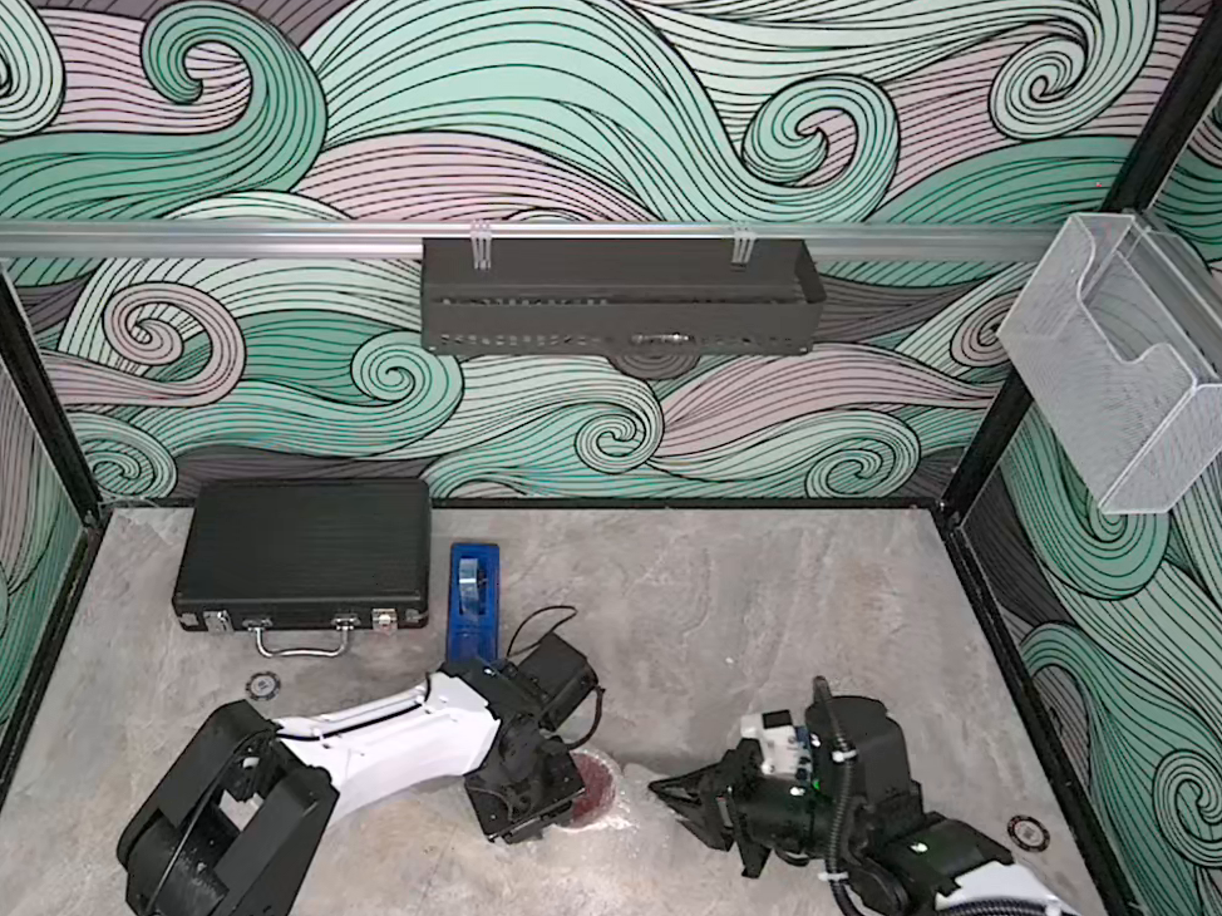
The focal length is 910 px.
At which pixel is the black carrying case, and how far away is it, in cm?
(361, 561), 110.1 cm
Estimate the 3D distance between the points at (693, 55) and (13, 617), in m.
0.964
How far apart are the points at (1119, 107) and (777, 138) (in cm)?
32.4
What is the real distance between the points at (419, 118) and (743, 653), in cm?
68.2
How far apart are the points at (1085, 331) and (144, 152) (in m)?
0.935
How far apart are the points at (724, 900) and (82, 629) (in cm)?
79.7
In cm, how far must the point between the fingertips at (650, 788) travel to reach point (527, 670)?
16.6
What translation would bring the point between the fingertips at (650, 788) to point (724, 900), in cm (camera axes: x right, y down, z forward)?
8.7, 12.7, 7.7
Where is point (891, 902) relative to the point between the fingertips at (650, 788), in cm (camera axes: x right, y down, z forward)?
12.0, 2.7, -20.9
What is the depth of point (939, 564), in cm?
118.5
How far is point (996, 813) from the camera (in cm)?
93.8
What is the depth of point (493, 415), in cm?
116.6
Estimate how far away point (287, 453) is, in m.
1.236
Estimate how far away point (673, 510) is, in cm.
124.6
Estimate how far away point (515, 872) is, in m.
0.909
